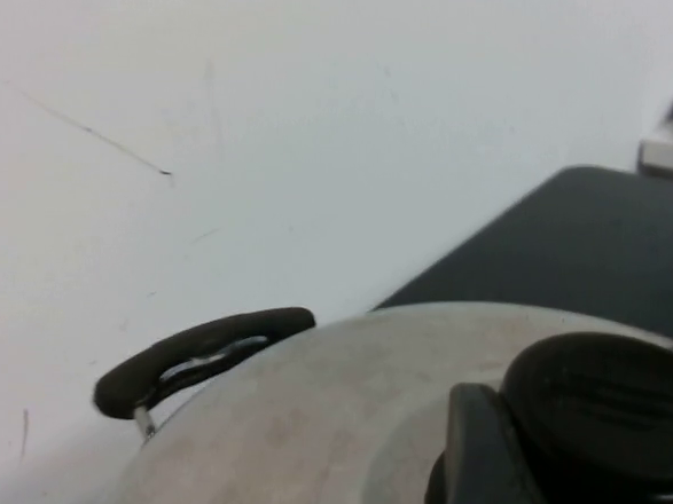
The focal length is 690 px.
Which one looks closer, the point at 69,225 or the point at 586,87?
the point at 69,225

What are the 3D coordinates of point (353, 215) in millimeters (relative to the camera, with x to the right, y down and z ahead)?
(12, -25, 485)

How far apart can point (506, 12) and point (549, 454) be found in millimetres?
491

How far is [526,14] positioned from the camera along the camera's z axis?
0.539 m

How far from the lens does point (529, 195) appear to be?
64.9cm

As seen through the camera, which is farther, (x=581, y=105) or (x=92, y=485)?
(x=581, y=105)

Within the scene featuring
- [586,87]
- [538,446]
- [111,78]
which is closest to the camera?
[538,446]

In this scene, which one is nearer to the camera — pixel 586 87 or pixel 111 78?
pixel 111 78

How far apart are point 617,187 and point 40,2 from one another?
20.48 inches

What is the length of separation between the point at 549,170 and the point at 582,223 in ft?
0.206

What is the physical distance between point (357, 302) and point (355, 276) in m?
0.024

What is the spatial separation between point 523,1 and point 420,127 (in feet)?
0.433

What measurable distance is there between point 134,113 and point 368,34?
0.553 ft

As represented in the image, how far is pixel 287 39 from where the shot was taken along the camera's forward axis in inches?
15.77

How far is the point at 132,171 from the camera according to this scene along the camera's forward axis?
0.353 m

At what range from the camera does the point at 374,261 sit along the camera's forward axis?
52.0 centimetres

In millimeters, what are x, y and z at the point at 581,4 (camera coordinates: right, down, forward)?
(203, -206, 583)

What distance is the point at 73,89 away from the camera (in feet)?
1.050

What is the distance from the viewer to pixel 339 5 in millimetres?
419

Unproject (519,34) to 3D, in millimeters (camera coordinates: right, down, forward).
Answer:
(142, -168, 543)

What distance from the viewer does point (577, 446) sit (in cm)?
8.8

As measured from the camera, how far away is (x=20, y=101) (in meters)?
0.305

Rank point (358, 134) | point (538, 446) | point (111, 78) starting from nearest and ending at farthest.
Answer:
point (538, 446) < point (111, 78) < point (358, 134)
